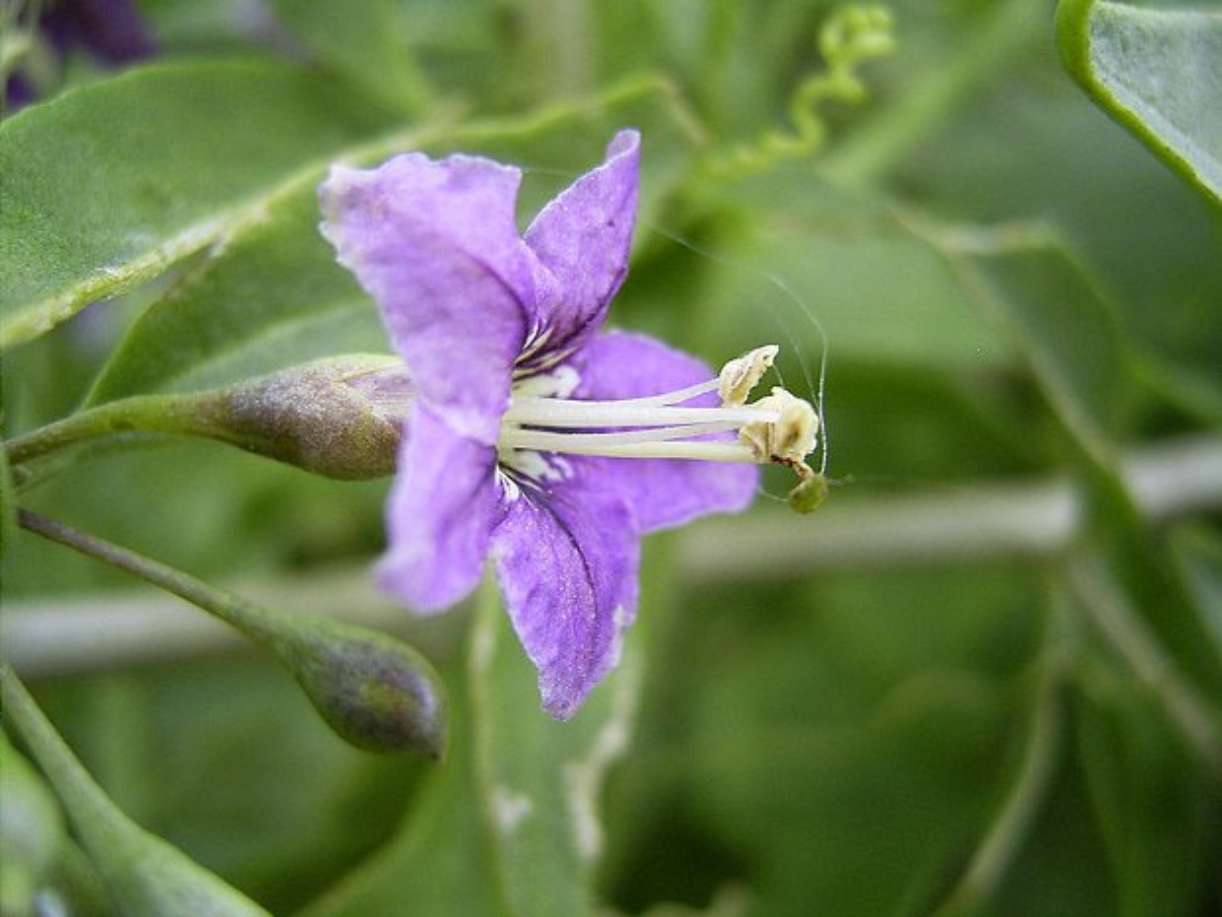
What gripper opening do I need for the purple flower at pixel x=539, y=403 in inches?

0.5 inches

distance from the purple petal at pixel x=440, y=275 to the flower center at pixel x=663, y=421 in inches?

0.3 inches

